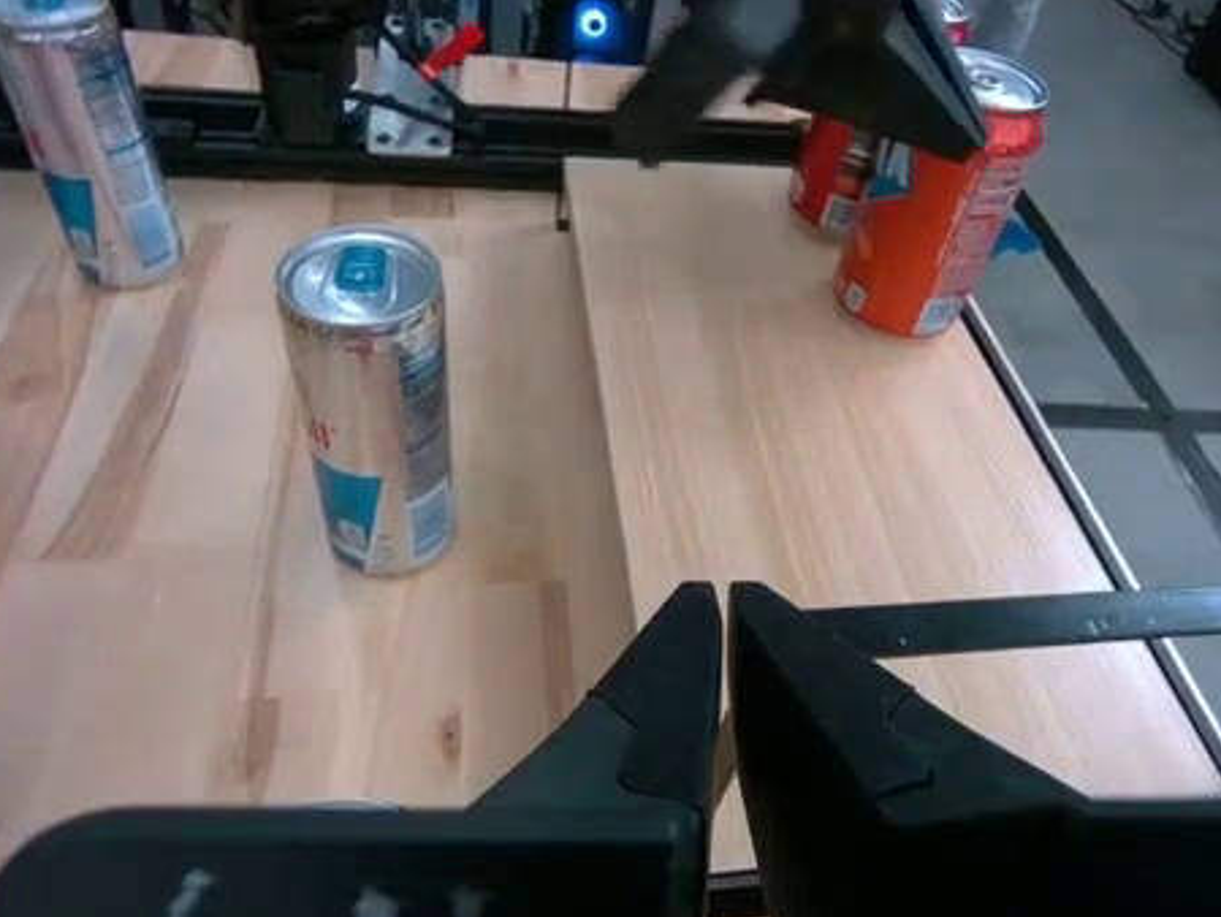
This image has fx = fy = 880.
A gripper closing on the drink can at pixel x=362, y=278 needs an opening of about 0.047 meters.
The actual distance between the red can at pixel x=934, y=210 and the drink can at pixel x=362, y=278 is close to 0.245 meters.
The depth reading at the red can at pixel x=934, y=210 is 0.383 meters.
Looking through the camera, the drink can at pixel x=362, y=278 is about 0.280 meters away.
